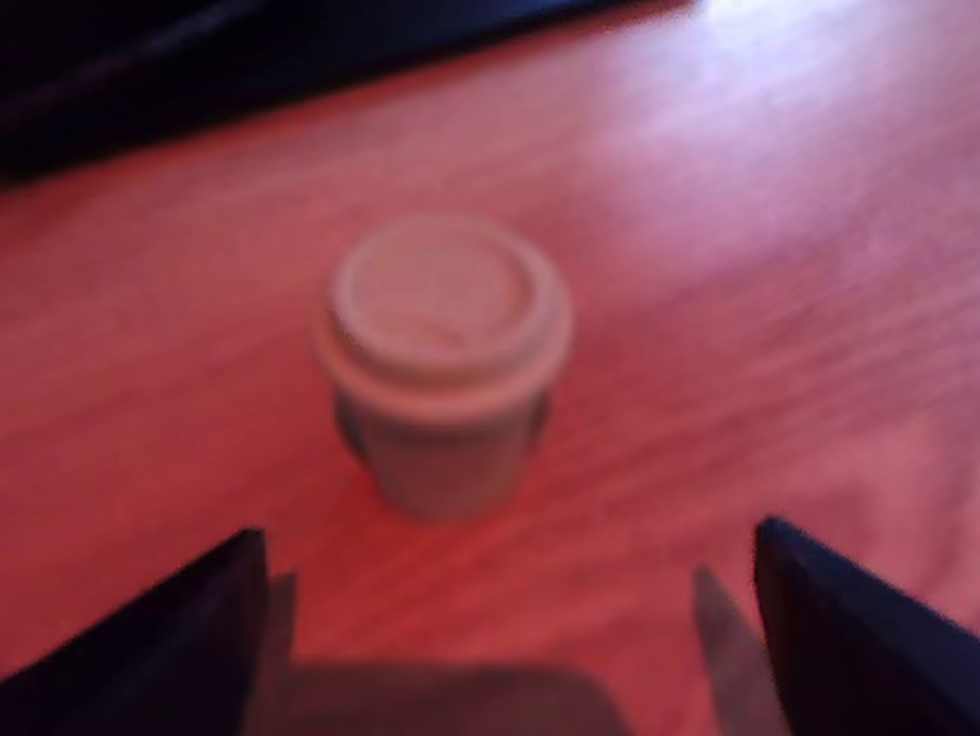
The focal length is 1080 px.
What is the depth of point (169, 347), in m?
0.199
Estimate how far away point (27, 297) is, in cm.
20.7
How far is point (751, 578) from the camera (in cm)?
16.6
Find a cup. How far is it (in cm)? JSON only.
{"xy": [442, 333], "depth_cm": 14.6}
